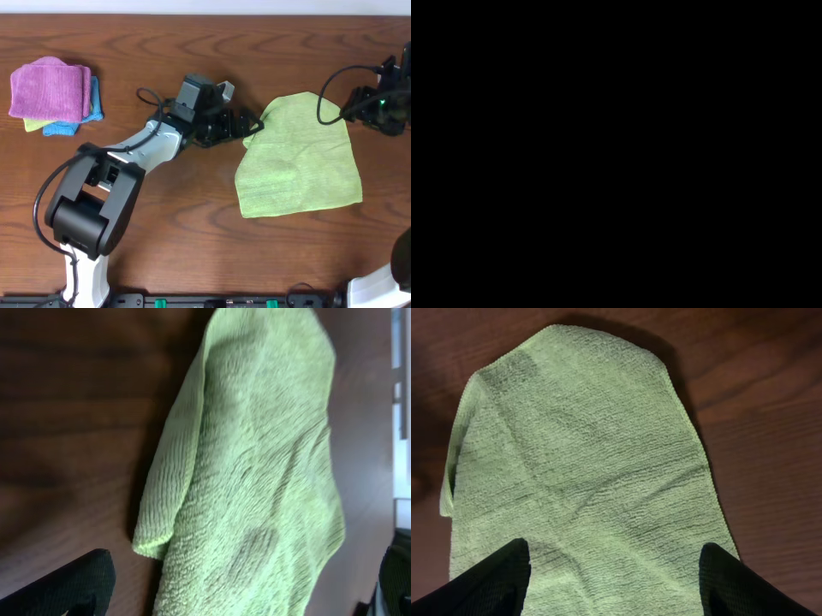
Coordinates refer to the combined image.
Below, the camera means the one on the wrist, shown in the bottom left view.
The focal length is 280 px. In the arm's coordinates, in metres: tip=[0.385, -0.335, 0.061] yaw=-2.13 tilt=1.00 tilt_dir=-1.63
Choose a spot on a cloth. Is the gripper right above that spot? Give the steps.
Cloth: pixel (257, 479)
Going straight down, the gripper lands at: (141, 532)
Gap right in the picture ≈ 0.106 m
Gap up in the picture ≈ 0.016 m
Picture right, in the arm's axes = (cos(yaw), sin(yaw)) = (cos(-2.13), sin(-2.13)) = (-0.531, -0.848)
Picture up, in the arm's axes = (-sin(yaw), cos(yaw)) = (0.848, -0.531)
Move = gap right * picture right + gap up * picture up = 0.106 * (-0.531, -0.848) + 0.016 * (0.848, -0.531) = (-0.043, -0.098) m
Goal = tip + move = (0.385, -0.335) + (-0.043, -0.098) = (0.342, -0.433) m
Length of the move = sqrt((-0.043)^2 + (-0.098)^2) = 0.107 m
Lined up (within 0.02 m)? 0.107 >= 0.02, so no
